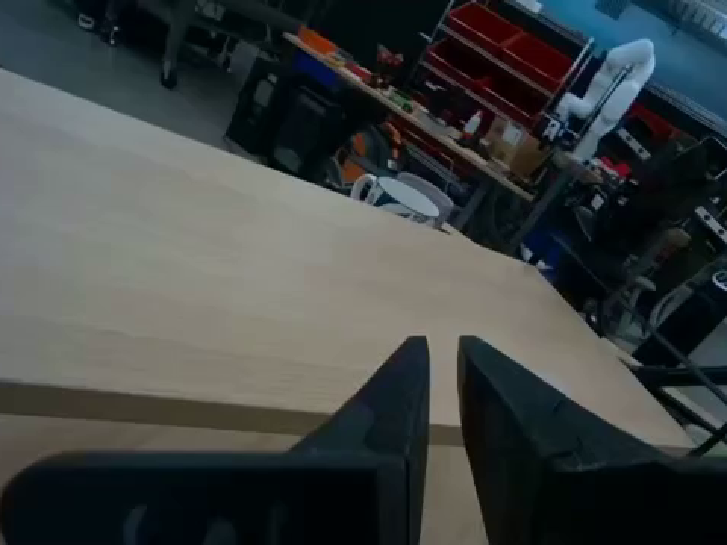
Query: If I'm looking through this camera, how far away is pixel [283, 335] in cm?
Result: Close to 17.7cm.
Query: What's the camera's distance to pixel [470, 351] in cm?
Result: Maybe 9.3cm.
Query: Depth to pixel [168, 100], please. Use cm.
Result: I'd say 347.7cm.
Query: hey which is further back, pixel [577, 144] or pixel [47, 250]
Result: I think pixel [577, 144].
